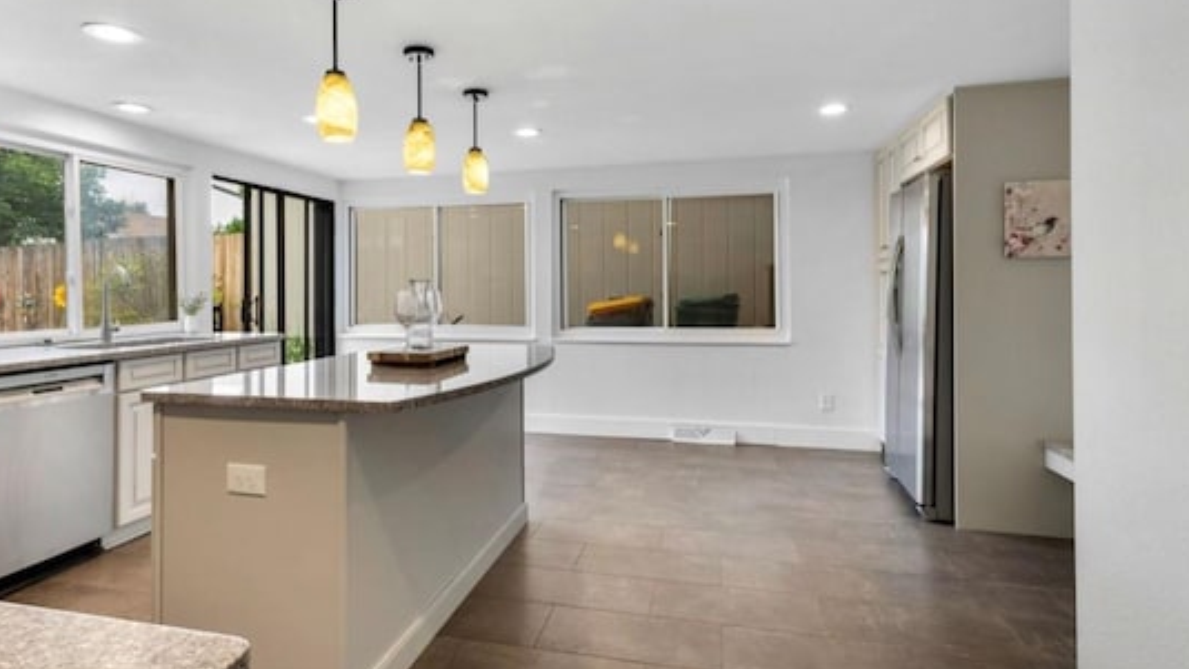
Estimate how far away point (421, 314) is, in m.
2.803
